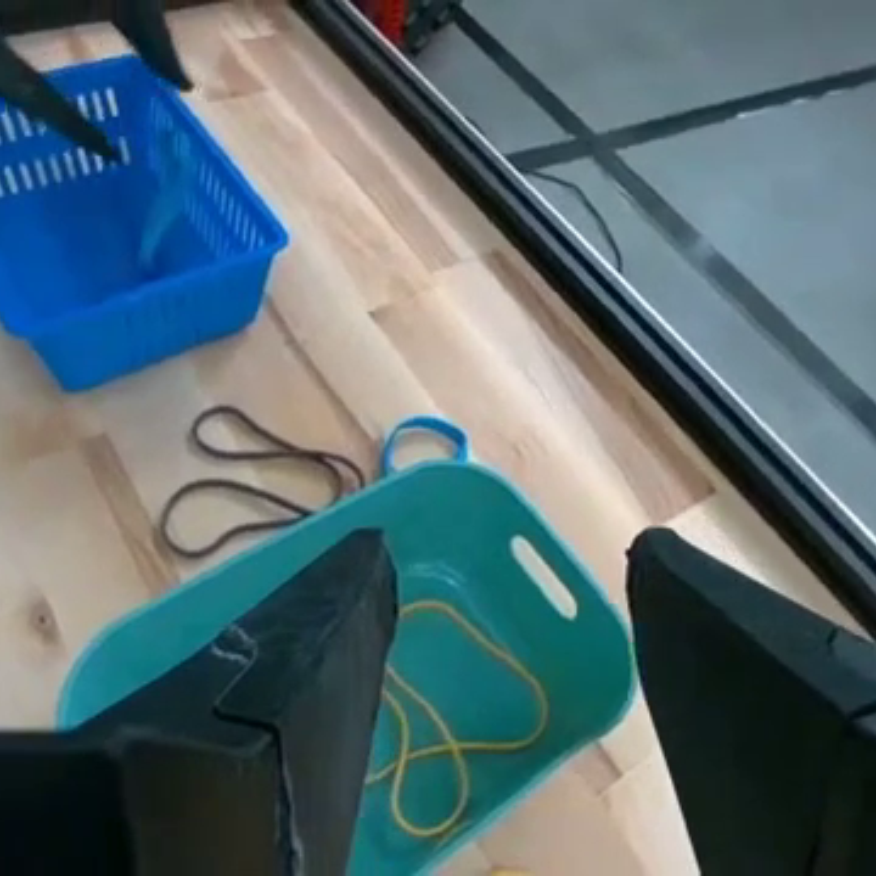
> Q: fingertip offset to the blue basket at pixel x=49, y=208 in gripper frame? [cm]
20.8 cm to the left; 2.4 cm up; 30.7 cm forward
> Horizontally speaking, is the teal basket at pixel x=448, y=512 right of the tool tip? Reply YES or NO.
NO
> How much further along its pointing direction must the tool tip go to reach the level of the teal basket at pixel x=448, y=512? [cm]
15.9 cm
